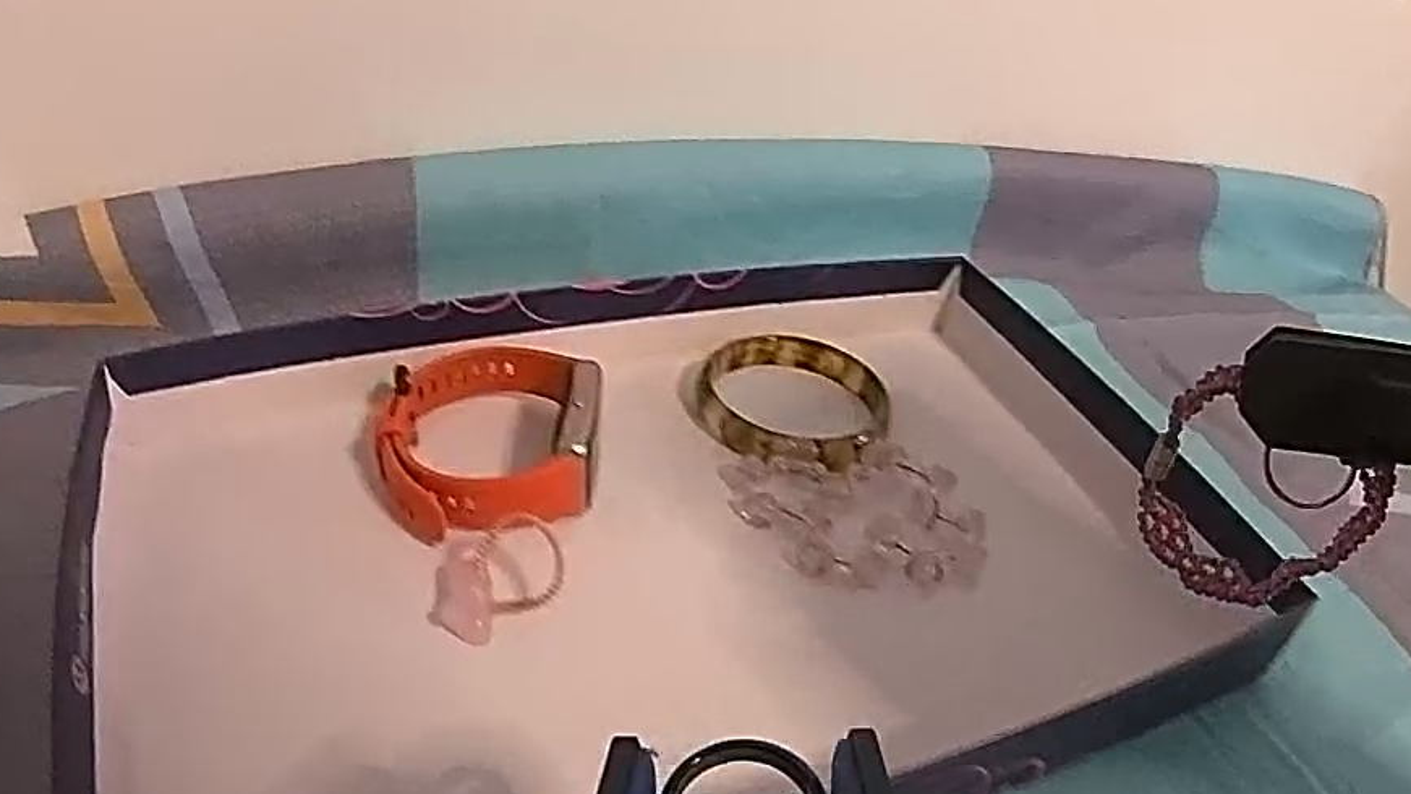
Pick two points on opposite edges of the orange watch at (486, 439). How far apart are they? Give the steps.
True span ~ 5.9 cm
Opposite edges: (374, 459), (596, 420)
Span in the image = sqrt((596 - 374)**2 + (459 - 420)**2) = 225 px
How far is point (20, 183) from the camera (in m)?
0.271
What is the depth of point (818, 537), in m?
0.271
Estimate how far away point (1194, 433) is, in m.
0.348
